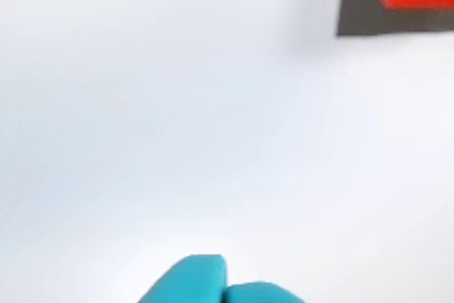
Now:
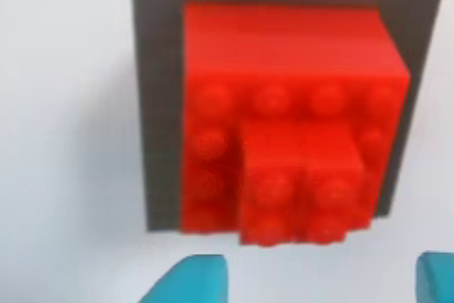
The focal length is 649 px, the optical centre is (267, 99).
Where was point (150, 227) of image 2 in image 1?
[338, 32]
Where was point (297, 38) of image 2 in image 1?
out of view
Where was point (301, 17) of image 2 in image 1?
out of view
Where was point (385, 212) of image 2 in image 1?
out of view
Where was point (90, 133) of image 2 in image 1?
out of view
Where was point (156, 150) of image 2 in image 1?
out of view
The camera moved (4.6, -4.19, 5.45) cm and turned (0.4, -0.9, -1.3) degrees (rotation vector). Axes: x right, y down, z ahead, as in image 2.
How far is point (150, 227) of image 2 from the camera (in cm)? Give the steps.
In image 1: (338, 32)
Lens distortion: small
Without the rotation = (338, 32) rotated by (-0.4, 0.9, 1.3) degrees = (350, 38)
Shift in x = 350 - 150 = 200 px
Pixels from centre = 350 - 267 = 83 px
Depth = (focal length * move right - pixels from centre * move ahead) / shift = (649 * 4.6 - 83 * 5.45) / 200 = (2985.4 - 452.35) / 200 = 2533.05 / 200 = 12.7 cm
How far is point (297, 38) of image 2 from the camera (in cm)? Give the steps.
In image 1: out of view, so can't triangulate
Estimated depth: about 9.5 cm
